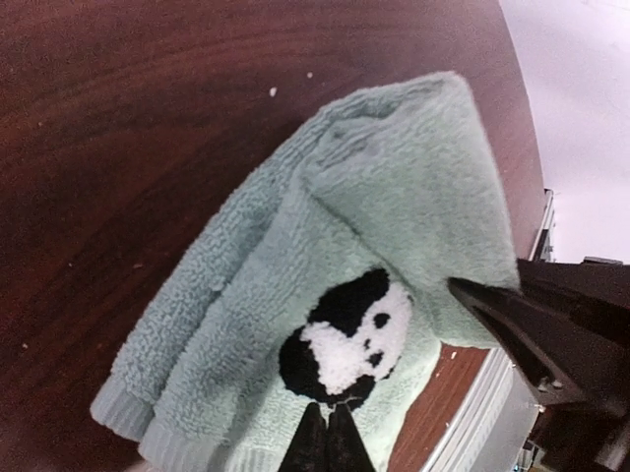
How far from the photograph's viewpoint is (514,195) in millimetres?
323

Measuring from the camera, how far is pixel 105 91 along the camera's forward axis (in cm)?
7.5

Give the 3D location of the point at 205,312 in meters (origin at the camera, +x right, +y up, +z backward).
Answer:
(-0.034, -0.019, -0.090)

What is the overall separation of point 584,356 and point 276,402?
0.345 ft

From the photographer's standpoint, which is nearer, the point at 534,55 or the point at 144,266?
the point at 144,266

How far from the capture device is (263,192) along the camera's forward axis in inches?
4.24

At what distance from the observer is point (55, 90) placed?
0.064 metres

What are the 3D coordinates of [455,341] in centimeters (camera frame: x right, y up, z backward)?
(6.9, -5.0, -15.9)

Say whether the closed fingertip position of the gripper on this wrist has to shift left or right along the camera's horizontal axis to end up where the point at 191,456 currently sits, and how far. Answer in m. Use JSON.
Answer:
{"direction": "left", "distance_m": 0.039}

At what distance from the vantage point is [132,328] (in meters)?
0.085

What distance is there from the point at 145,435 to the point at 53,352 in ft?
0.114

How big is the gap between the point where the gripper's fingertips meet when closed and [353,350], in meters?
0.032

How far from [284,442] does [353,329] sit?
0.050 metres

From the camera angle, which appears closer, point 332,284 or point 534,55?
point 332,284

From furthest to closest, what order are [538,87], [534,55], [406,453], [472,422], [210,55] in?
[538,87] > [534,55] > [472,422] > [406,453] > [210,55]

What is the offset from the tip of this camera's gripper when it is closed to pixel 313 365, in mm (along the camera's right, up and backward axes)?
(-5, 11, -18)

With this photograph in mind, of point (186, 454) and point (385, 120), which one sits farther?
point (385, 120)

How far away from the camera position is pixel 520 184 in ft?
1.124

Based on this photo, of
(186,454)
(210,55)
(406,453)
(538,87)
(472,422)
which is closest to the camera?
(186,454)

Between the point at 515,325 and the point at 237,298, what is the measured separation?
0.096 metres

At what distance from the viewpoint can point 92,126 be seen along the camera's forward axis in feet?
0.241

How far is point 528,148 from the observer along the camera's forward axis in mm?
378

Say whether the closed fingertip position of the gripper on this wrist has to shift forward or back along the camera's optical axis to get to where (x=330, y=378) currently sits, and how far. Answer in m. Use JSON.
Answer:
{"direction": "forward", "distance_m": 0.022}

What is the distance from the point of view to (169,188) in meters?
0.092

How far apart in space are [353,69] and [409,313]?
0.381 ft

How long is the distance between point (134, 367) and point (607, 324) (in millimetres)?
161

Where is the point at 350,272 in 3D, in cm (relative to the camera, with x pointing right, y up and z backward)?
(1.0, -1.0, -11.8)
